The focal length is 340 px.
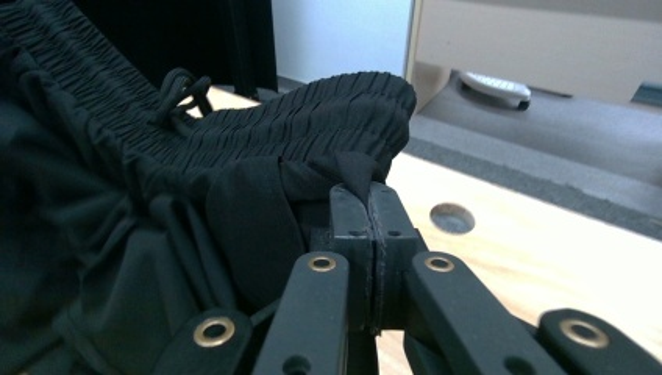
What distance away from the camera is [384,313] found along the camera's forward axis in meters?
0.08

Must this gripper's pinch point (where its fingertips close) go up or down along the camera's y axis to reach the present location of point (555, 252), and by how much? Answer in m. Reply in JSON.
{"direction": "down", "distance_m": 0.059}

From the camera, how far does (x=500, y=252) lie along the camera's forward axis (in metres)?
0.34

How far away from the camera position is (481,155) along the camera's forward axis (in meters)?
1.44

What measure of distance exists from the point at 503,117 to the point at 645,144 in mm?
570

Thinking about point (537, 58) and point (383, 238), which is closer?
point (383, 238)

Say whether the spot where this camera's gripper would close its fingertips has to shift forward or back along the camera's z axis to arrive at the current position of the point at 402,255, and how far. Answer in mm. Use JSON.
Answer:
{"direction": "back", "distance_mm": 33}

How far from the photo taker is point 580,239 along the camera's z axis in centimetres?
35.2

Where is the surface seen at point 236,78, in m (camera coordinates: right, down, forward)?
(-0.468, -0.539, 1.690)

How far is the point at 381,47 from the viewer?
1492 millimetres

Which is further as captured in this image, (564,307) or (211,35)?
(211,35)

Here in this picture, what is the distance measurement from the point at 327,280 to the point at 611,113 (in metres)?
2.13

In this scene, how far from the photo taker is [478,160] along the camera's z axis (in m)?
1.42

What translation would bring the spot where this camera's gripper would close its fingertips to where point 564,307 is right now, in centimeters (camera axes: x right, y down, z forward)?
(19.8, 9.9, 18.5)

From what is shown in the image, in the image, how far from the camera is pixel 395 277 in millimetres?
80

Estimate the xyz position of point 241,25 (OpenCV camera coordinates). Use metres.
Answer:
(-0.403, -0.729, 1.529)

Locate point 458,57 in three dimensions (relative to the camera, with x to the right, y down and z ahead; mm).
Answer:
(507, -516, 1342)

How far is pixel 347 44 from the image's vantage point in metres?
1.59

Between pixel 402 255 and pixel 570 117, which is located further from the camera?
pixel 570 117

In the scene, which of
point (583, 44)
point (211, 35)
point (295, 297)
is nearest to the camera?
point (295, 297)

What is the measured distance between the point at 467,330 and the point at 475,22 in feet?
4.69

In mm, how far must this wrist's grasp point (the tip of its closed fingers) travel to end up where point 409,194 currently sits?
301

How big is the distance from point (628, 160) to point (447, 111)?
0.76m

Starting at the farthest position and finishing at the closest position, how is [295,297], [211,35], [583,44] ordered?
[211,35], [583,44], [295,297]

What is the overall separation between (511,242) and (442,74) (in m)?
1.64

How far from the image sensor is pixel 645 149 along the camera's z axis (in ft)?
4.68

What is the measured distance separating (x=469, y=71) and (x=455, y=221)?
1.17 metres
